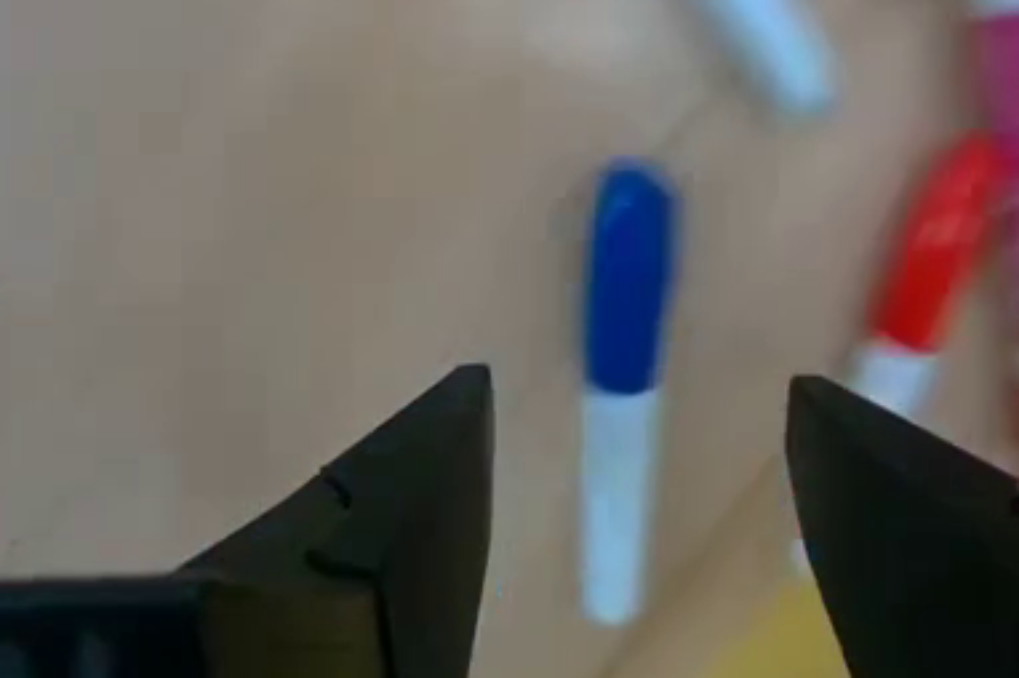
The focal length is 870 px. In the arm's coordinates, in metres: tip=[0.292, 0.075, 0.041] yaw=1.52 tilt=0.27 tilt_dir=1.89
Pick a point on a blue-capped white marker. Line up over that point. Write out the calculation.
Blue-capped white marker: at (620, 399)
Going straight down, the gripper lands at: (585, 327)
Gap right in the picture ≈ 0.006 m
Gap up in the picture ≈ -0.013 m
Picture right, in the arm's axes = (cos(yaw), sin(yaw)) = (cos(1.52), sin(1.52)) = (0.051, 0.999)
Picture up, in the arm's axes = (-sin(yaw), cos(yaw)) = (-0.999, 0.051)
Move = gap right × picture right + gap up × picture up = 0.006 × (0.051, 0.999) + (-0.013) × (-0.999, 0.051) = (0.013, 0.005) m
New position = tip + move = (0.292, 0.075) + (0.013, 0.005) = (0.305, 0.080) m
Distance to move = √(0.013² + 0.005²) = 0.014 m
Lined up before the move (within 0.02 m)? 0.014 < 0.02, so yes
